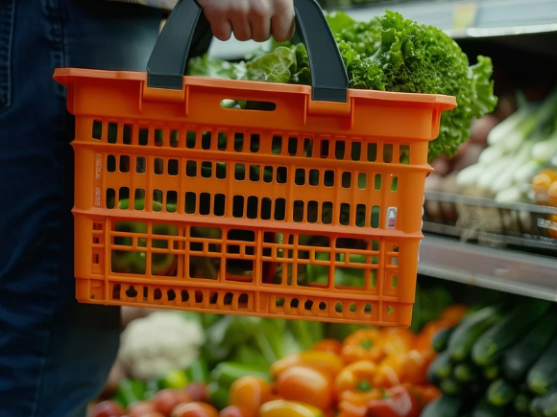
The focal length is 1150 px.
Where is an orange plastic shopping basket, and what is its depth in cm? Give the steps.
Location: (249, 185)
Opposite edges: (76, 165), (422, 205)
Size in the image = sqrt((422 - 76)**2 + (205 - 165)**2) = 348 px
Real size ~ 32.9 cm
Distance from the camera = focal length * real size / size in the image = 1150 * 32.9 / 348 = 108.7 cm
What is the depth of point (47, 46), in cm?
121.8
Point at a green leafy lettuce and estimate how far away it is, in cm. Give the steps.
Location: (388, 69)
Opposite edges: (192, 60), (492, 83)
Size in the image = sqrt((492 - 192)**2 + (83 - 60)**2) = 301 px
Real size ~ 31.1 cm
Distance from the camera = focal length * real size / size in the image = 1150 * 31.1 / 301 = 118.8 cm
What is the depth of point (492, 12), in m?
1.488
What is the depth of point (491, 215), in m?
1.552
